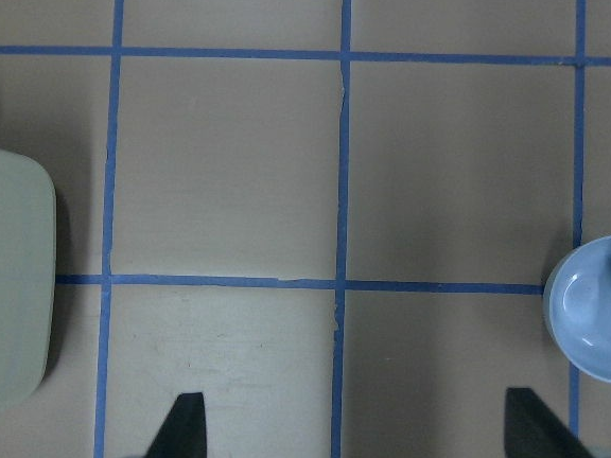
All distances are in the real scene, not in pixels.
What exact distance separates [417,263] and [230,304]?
193 mm

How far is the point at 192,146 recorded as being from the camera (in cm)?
50.5

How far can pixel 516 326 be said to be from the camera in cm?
49.5

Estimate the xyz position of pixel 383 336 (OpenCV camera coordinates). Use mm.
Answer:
(78, 108, 495)

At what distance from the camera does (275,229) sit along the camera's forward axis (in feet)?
1.64

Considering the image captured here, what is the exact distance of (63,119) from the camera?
0.51 m

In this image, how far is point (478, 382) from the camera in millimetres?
493

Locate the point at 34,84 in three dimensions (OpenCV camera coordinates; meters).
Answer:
(-0.279, -0.149, 0.510)

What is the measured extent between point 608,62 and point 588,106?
51 millimetres

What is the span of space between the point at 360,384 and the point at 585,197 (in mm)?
297

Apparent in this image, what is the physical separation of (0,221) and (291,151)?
0.27m

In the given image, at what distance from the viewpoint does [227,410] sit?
495mm

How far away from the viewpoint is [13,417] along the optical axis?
1.641ft

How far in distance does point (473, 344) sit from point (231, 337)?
0.799 feet

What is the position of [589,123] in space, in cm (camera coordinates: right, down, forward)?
(29.1, -10.8, 49.8)

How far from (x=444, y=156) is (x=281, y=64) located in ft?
0.63

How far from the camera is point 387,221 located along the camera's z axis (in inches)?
19.62

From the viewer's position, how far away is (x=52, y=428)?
49.9cm
